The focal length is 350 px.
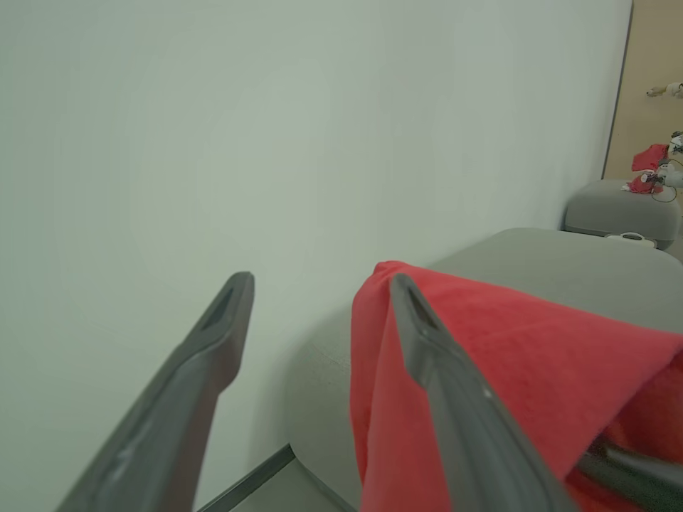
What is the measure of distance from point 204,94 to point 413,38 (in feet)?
1.51

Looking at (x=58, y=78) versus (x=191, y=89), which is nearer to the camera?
(x=58, y=78)

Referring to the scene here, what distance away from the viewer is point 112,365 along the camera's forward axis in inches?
16.35

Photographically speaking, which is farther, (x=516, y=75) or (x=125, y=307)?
(x=516, y=75)

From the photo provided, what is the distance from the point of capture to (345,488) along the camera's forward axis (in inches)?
20.06

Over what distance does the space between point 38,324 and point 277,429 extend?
47.9 centimetres

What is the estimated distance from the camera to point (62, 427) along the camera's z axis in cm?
38.3

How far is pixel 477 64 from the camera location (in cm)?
90.4

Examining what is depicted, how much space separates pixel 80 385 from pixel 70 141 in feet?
0.94

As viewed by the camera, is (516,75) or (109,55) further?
(516,75)

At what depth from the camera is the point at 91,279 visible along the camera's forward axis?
0.38 m

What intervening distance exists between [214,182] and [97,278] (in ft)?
0.63

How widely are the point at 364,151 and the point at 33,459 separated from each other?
2.232 feet

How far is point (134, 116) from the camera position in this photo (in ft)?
1.25

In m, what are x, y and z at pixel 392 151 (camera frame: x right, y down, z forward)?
(0.105, -0.215, 0.733)

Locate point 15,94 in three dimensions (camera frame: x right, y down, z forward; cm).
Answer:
(-30.7, -15.4, 29.8)

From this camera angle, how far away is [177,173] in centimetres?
43.1

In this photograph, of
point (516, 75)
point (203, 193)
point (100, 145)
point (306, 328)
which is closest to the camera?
point (100, 145)

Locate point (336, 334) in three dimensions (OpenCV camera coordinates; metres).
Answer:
(-0.007, 0.132, 0.572)

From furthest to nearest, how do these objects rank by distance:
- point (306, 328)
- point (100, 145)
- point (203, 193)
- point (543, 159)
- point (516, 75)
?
point (543, 159) > point (516, 75) > point (306, 328) > point (203, 193) > point (100, 145)

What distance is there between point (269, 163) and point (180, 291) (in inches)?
9.15

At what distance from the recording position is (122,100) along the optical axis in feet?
1.21

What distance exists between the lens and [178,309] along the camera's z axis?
18.52 inches
